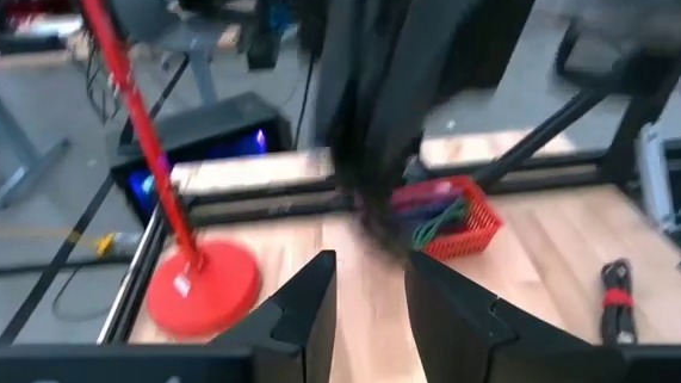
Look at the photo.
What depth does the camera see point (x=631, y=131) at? Approx. 56.6 cm.
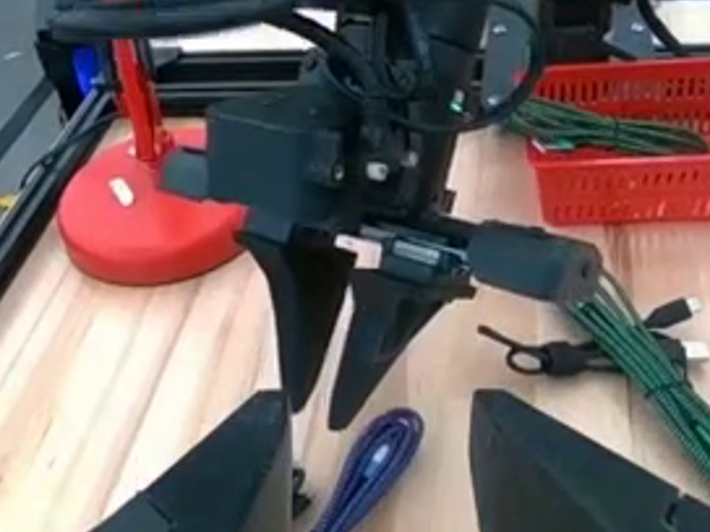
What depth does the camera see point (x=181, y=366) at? Approx. 48.5 cm.
